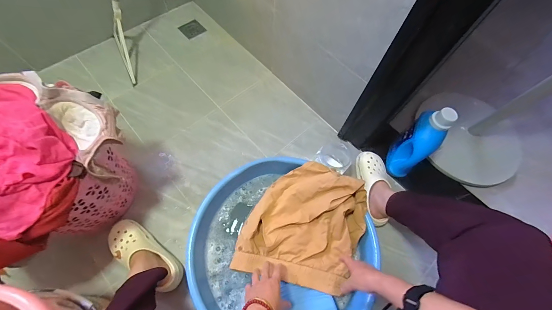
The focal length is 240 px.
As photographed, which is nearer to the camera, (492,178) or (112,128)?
(112,128)

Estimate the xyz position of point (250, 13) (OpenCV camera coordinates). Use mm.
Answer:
(-96, -528, 899)

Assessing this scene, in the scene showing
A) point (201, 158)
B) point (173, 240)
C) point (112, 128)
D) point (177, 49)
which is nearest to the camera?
point (112, 128)

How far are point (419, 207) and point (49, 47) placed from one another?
4.539 feet

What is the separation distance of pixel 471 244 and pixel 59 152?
83.1cm

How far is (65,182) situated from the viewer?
0.501 metres

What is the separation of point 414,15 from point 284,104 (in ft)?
1.856

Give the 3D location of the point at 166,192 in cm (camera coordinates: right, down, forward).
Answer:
(-36.6, 12.7, 80.5)

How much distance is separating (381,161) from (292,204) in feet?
1.247

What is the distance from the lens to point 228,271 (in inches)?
25.23

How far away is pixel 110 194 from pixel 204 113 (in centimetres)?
43.5

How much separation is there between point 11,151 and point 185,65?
27.16 inches

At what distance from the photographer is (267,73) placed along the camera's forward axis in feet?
3.345

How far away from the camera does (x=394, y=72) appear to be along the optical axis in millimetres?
587

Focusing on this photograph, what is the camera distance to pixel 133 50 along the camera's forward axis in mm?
1049

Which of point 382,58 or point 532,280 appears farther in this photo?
point 382,58

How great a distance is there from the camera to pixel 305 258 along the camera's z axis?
1.992 feet

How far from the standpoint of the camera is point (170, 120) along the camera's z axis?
0.936 meters

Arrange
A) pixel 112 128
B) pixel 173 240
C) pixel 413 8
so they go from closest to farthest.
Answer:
pixel 413 8, pixel 112 128, pixel 173 240

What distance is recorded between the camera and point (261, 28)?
910 mm

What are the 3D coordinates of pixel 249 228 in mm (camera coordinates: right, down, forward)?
(-69, 195, 636)

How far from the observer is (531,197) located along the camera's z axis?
0.925 meters

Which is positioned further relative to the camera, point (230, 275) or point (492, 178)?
point (492, 178)
